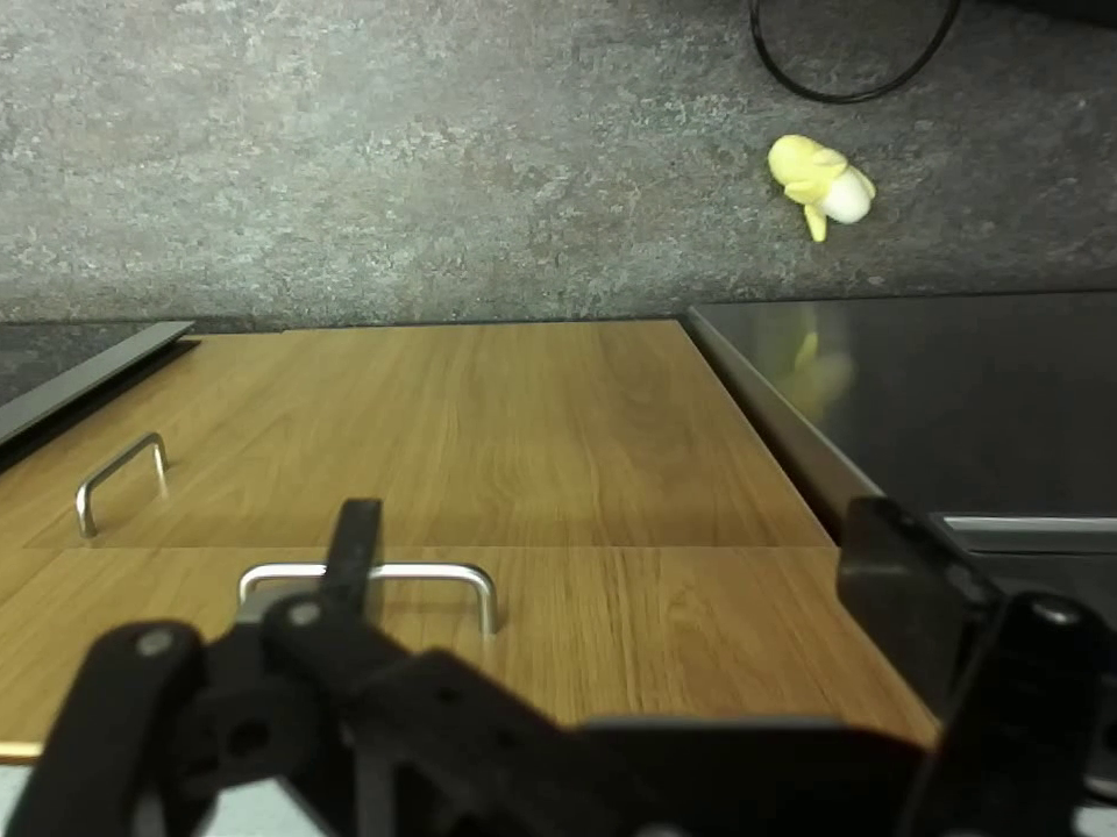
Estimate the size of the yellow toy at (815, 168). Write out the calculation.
True size ~ 11.4 cm
Edge pixels: (794, 135), (850, 223)
Size in pixels = sqrt((850 - 794)**2 + (223 - 135)**2) = 104 px
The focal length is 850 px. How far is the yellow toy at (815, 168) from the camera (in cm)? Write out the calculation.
Depth = focal length * true size / size in pixels = 850 * 11.4 / 104 = 93.2 cm
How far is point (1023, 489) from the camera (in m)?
0.412
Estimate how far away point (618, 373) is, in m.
0.744
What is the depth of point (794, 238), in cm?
97.8
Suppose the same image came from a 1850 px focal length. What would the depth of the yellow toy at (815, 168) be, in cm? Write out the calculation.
Depth = focal length * true size / size in pixels = 1850 * 11.4 / 104 = 202.8 cm
